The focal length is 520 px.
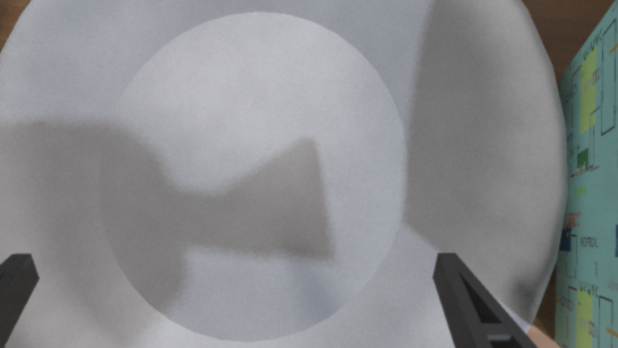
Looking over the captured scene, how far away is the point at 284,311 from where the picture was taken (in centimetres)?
20.6

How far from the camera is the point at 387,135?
0.668 feet

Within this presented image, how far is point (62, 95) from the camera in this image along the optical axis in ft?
0.772

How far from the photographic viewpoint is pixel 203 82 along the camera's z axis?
22.7 centimetres

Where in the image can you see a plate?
[265,178]

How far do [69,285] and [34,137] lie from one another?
0.069m

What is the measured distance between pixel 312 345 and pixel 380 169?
7.3cm

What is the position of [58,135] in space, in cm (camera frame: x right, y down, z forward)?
(-11.5, -1.8, 23.5)

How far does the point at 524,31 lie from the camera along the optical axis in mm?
175

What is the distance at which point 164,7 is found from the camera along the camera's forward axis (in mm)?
231

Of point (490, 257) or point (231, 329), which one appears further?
point (231, 329)

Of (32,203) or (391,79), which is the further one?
(32,203)

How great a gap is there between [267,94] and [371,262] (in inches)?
3.20

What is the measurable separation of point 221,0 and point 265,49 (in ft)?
0.100

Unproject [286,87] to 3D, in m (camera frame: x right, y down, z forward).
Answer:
(-0.009, -0.036, 0.217)

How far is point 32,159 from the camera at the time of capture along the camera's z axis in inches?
9.15

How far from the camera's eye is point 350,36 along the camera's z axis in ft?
0.694
